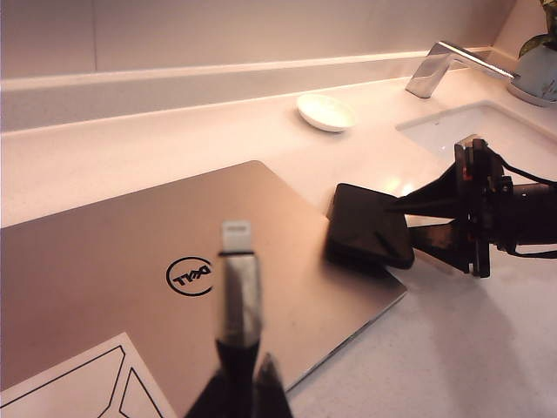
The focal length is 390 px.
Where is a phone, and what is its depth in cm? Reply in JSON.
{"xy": [367, 228], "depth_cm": 40.1}
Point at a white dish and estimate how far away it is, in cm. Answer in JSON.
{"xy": [326, 112], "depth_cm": 65.8}
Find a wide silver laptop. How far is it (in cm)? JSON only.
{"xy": [131, 262], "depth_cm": 31.3}
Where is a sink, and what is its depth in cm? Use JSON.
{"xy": [474, 131], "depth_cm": 79.5}
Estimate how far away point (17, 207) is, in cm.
35.4
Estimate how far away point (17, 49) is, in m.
0.40
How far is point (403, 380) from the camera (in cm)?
31.7
